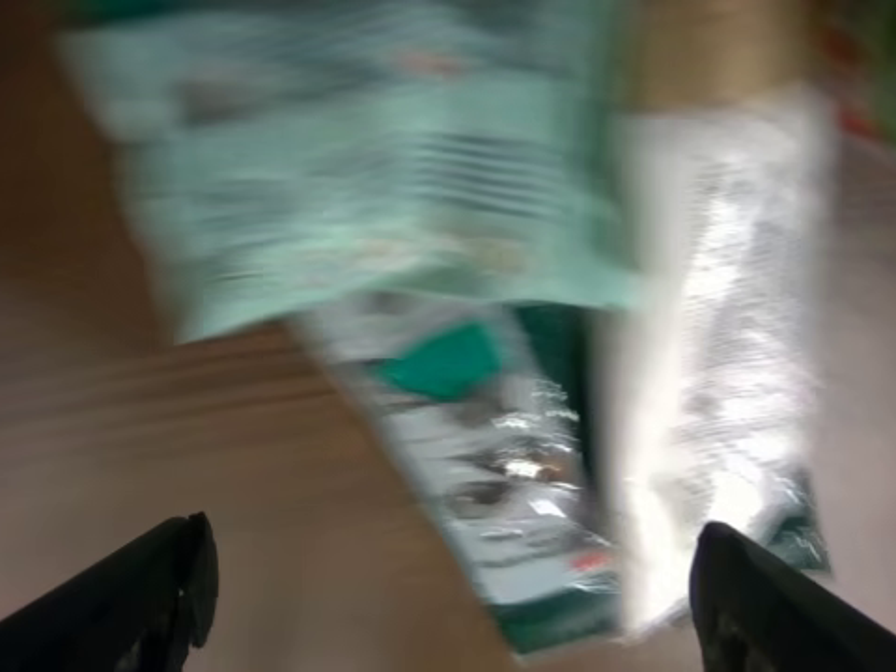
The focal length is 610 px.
<question>What distance is the green packet located at (357,139) from the robot's fingertips? Reply in plain English.</question>
<answer>The gap between the jaw tips and the green packet located at (357,139) is about 9.6 centimeters.</answer>
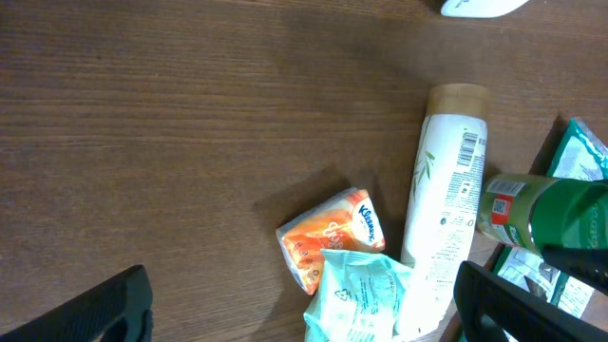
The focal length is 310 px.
<question>What distance is the packet located at (338,226) from the robot's fingertips? Reply in plain English.</question>
<answer>The gap between the jaw tips and the packet located at (338,226) is about 13.3 centimeters.</answer>
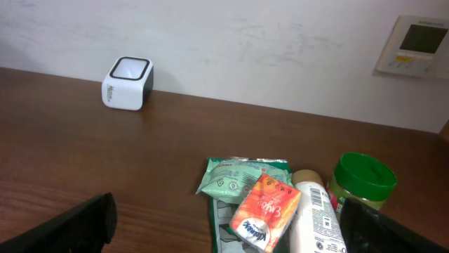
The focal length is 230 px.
<question>What distance is the green packet located at (233,174) from the robot's fingertips? Reply in plain English.</question>
<answer>The gap between the jaw tips and the green packet located at (233,174) is about 22.0 centimeters.</answer>
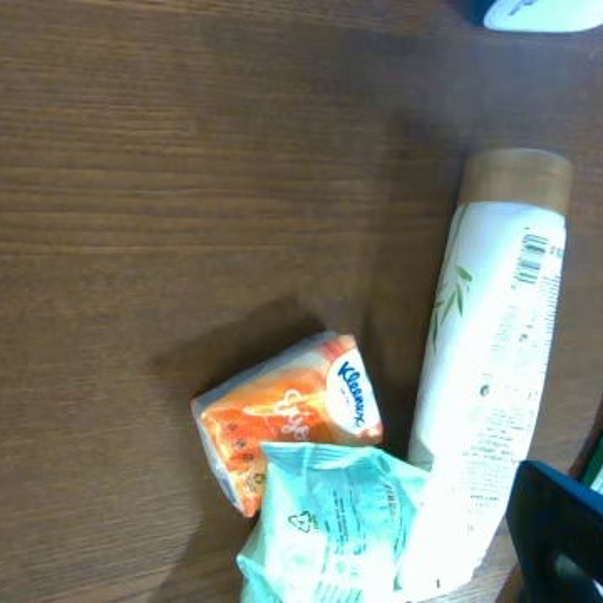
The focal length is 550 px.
<question>What distance is the orange pack located at (300,399) from the robot's fingertips? Reply in plain English.</question>
<answer>The gap between the jaw tips and the orange pack located at (300,399) is about 13.3 centimeters.</answer>
